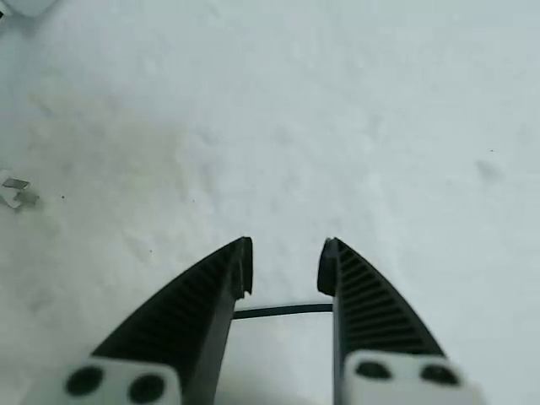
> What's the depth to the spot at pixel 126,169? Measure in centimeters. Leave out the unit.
24.1
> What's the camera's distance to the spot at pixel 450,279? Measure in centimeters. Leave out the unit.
23.8
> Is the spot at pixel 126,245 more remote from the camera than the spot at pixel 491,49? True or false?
True
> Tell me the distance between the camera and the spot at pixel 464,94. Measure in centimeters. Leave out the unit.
21.1
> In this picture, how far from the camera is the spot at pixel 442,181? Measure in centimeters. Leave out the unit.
22.4
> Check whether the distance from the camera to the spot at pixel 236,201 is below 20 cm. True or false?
False
